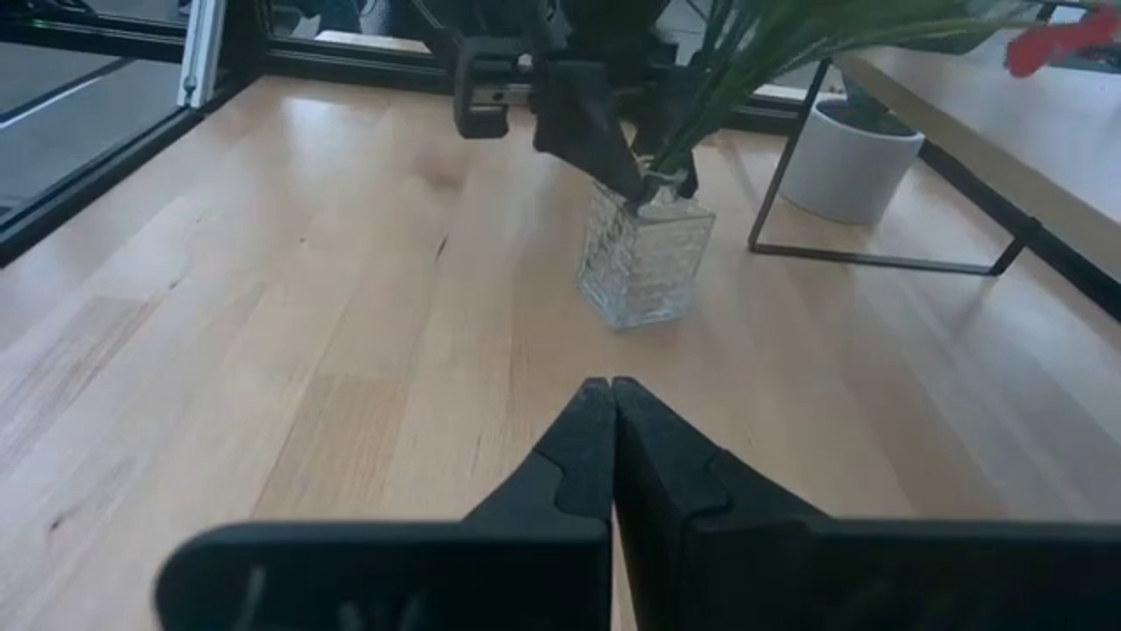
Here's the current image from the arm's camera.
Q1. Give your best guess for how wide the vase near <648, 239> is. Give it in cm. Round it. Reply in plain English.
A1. Side to side, the width of the vase near <648, 239> is about 7 cm.

